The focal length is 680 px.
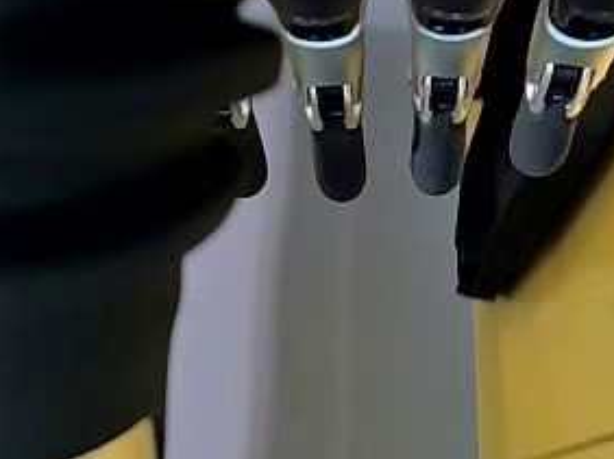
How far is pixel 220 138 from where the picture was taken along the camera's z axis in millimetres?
66

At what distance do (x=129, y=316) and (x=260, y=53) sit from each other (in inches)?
1.00

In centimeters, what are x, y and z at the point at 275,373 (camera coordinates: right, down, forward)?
(-3.3, 15.4, 73.5)

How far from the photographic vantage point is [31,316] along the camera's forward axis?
5.9 centimetres

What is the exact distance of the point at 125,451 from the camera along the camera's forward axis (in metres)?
0.071

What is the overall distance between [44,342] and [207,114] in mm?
23

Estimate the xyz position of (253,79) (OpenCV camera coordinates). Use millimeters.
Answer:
(-4, -13, 62)

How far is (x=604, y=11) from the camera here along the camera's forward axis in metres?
0.122

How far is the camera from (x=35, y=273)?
0.057m

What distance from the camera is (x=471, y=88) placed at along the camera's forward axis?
169 mm

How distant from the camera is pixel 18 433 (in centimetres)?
6.5

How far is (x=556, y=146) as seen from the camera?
0.171 meters

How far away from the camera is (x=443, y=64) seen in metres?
0.158

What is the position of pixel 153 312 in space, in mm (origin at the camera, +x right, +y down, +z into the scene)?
(-14, 8, 65)
